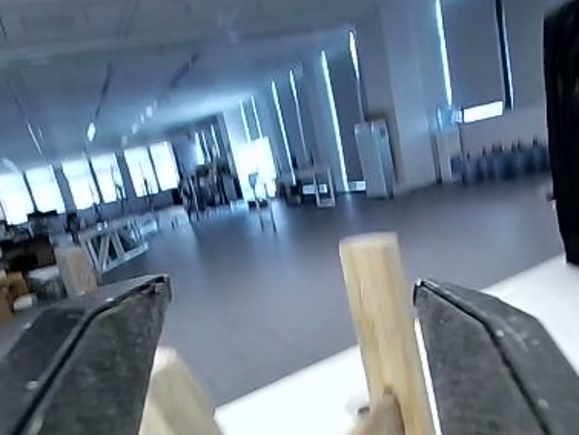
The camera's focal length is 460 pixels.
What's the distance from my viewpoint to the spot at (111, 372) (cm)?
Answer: I'd say 7.2 cm.
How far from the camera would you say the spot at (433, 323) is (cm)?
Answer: 8.8 cm.
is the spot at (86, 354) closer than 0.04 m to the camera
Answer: No
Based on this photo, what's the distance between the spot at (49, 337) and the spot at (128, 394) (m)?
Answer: About 0.019 m apart.
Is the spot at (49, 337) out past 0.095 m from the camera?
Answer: No
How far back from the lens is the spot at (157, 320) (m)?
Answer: Looks like 0.094 m.
